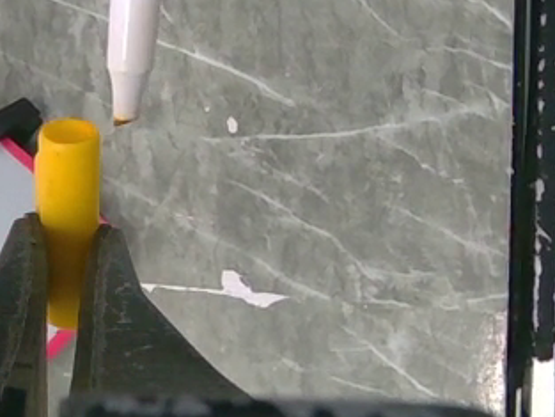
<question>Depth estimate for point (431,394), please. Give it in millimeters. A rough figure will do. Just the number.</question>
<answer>389</answer>
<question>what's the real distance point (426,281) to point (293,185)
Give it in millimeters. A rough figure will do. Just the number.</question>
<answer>77</answer>
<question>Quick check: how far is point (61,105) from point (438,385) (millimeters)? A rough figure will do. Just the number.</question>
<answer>232</answer>
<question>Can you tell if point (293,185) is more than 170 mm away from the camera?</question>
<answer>yes</answer>
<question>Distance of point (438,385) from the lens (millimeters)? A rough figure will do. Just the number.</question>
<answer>390</answer>
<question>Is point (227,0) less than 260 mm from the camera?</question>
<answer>no</answer>
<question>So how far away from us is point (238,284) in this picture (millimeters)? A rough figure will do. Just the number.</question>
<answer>391</answer>
